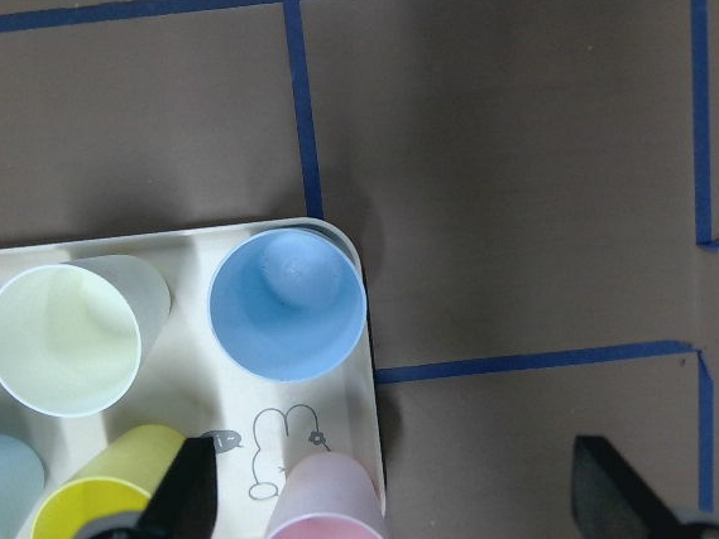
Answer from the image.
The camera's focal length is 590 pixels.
### Pushing the pink IKEA cup at (327,500) away from the yellow cup at (96,491): right or left, camera view?
right

### When the wrist drifts right in the image from above the yellow cup at (96,491), is it going toward or away from the pink IKEA cup at (327,500)?
toward

